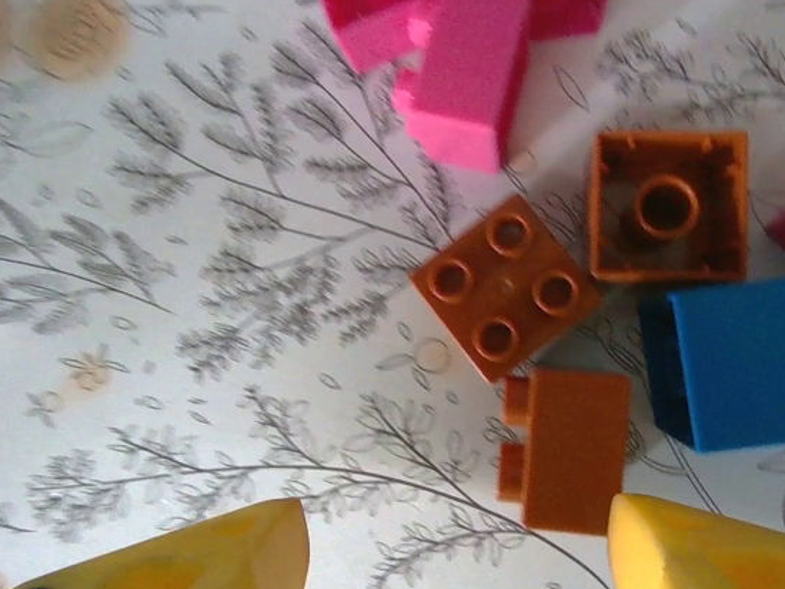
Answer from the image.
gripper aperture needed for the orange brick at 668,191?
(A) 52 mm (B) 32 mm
B

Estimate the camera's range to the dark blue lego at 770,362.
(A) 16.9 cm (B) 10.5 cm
B

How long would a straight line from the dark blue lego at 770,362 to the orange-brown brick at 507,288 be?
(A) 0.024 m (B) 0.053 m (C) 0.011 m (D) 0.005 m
B

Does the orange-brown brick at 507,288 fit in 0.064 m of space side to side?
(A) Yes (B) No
A

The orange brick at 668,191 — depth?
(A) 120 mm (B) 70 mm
A

